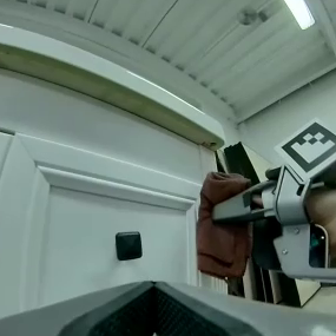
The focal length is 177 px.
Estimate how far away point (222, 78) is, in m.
2.199
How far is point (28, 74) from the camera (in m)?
0.187
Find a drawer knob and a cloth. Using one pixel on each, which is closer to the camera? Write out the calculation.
Drawer knob: pixel (129, 244), depth ≈ 19.0 cm
Cloth: pixel (221, 231), depth ≈ 23.2 cm
Comparison: 19.0 < 23.2
Closer: drawer knob
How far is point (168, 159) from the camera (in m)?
0.288
